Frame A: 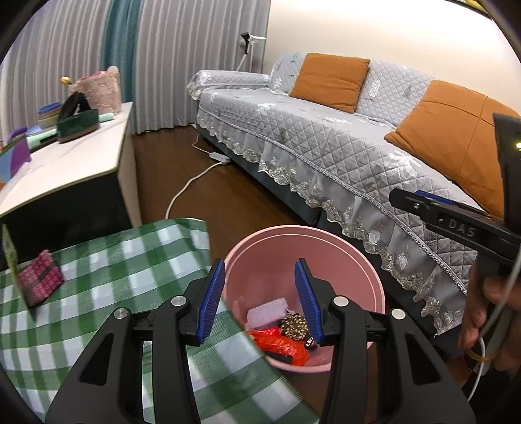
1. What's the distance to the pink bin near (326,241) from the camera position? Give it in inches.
13.9 in
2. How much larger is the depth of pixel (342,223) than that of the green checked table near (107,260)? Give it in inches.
14.4 in
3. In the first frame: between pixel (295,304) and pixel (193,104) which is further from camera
Pixel (193,104)
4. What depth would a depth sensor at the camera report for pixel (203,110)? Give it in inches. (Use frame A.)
50.9 in
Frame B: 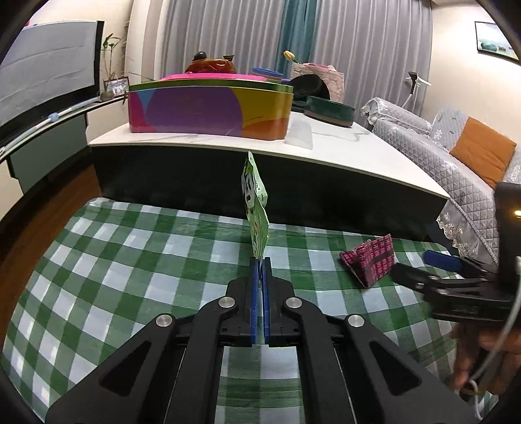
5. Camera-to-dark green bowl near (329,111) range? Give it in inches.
17.7 in
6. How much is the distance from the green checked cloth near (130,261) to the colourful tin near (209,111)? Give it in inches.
7.9 in
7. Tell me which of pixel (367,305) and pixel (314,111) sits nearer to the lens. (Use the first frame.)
Pixel (367,305)
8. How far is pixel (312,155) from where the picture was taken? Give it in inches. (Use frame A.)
23.3 in
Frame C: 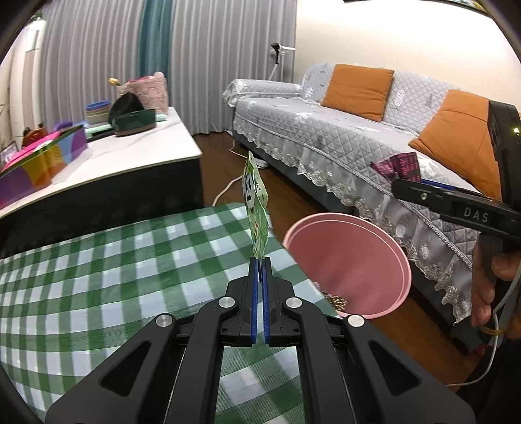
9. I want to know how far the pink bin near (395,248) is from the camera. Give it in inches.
13.2 in
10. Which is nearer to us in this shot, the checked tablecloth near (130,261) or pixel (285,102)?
The checked tablecloth near (130,261)
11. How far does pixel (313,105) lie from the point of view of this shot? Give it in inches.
49.8 in
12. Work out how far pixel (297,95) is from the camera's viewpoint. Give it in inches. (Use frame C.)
65.2 in
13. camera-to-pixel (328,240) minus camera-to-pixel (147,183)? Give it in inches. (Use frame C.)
6.3 in
